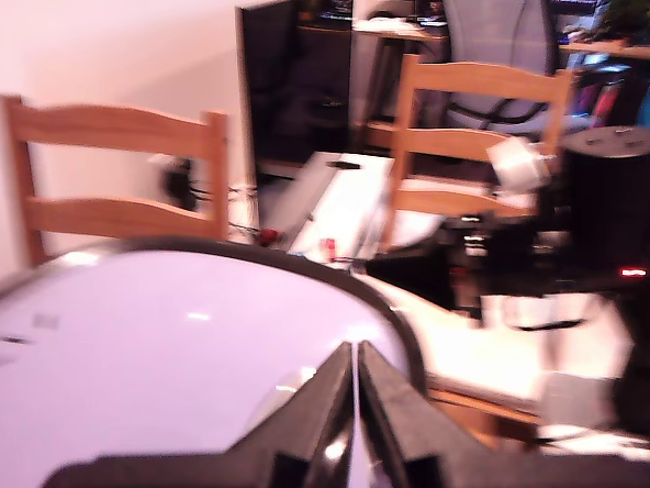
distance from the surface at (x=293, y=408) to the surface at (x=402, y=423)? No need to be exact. 0.02 m
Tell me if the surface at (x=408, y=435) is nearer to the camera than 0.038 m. No
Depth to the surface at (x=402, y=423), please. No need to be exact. 0.09 m
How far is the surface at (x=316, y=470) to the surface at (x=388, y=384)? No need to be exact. 0.03 m
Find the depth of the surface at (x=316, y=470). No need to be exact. 0.08 m
